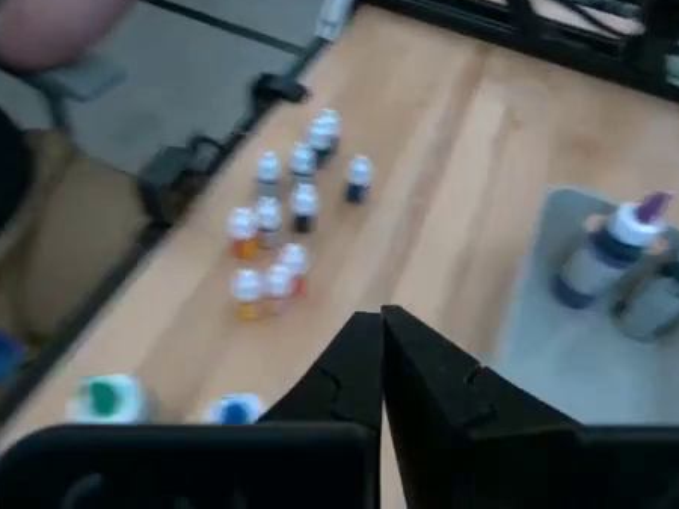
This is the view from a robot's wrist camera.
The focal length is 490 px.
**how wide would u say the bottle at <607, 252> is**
For the bottle at <607, 252>, the width is 0.030 meters.

